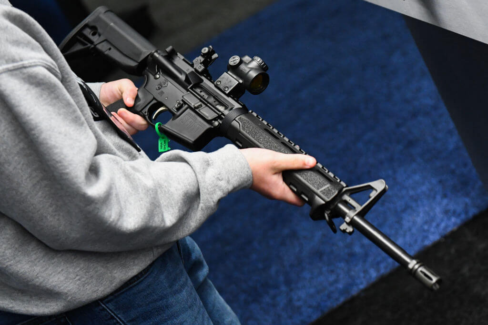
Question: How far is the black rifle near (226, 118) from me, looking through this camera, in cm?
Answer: 144.7

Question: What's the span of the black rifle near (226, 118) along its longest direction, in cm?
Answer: 77.0

